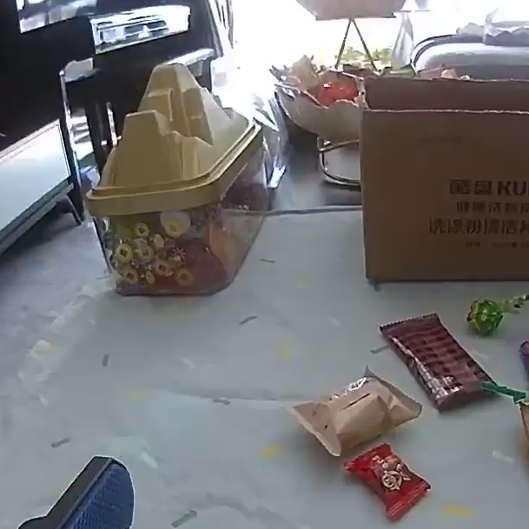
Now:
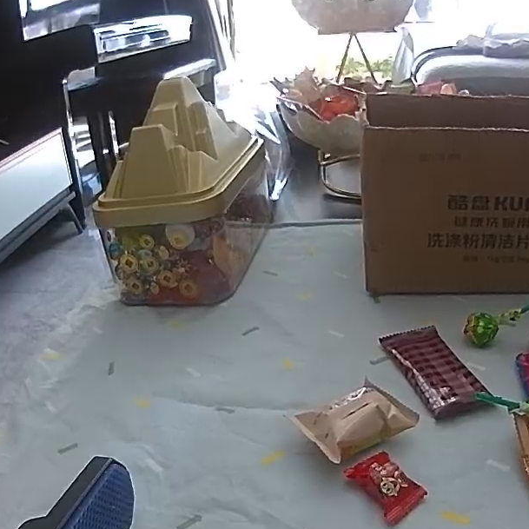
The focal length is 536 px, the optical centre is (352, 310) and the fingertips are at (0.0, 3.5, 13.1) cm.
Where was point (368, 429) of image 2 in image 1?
[368, 420]
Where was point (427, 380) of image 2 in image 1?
[430, 370]
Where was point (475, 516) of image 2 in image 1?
[479, 510]
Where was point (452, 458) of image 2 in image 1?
[456, 450]
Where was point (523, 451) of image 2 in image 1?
out of view
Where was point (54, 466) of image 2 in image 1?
[46, 461]
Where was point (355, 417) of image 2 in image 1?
[356, 408]
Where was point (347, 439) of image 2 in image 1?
[347, 430]
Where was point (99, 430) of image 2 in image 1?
[93, 424]
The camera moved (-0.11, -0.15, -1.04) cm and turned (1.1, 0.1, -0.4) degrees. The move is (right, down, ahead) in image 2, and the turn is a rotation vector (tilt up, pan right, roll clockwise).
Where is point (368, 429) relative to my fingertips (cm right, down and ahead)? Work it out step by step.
Same point in image 1: (368, 420)
Lens distortion: small
Without the rotation = (368, 420) rotated by (-1.1, -0.1, 0.4) degrees = (366, 431)
Disparity in x = 366 − 368 = -2 px, too small to triangulate
Depth ≈ 30.2 cm
Right of the camera = (x − centre x) × depth / focal length = (368 − 352) × 30.2 / 536 = 0.9 cm
Down from the camera = (y − centre y) × depth / focal length = (429 − 310) × 30.2 / 536 = 6.7 cm
From the fingertips = (right, down, depth) − fingertips = (0.9, 6.7, 30.2) − (0.0, 3.5, 13.1) = (0.9, 3.2, 17.1) cm
Between the fingers? no
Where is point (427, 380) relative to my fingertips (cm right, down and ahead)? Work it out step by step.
Same point in image 1: (430, 370)
Lens distortion: small
Without the rotation = (430, 370) rotated by (-1.1, -0.1, 0.4) degrees = (429, 381)
Disparity in x = 429 − 427 = 2 px, too small to triangulate
Depth ≈ 35.4 cm
Right of the camera ≈ 5.1 cm
Down from the camera ≈ 4.7 cm
From the fingertips = (right, down, depth) − fingertips = (5.1, 4.7, 35.4) − (0.0, 3.5, 13.1) = (5.1, 1.2, 22.3) cm
Between the fingers? no
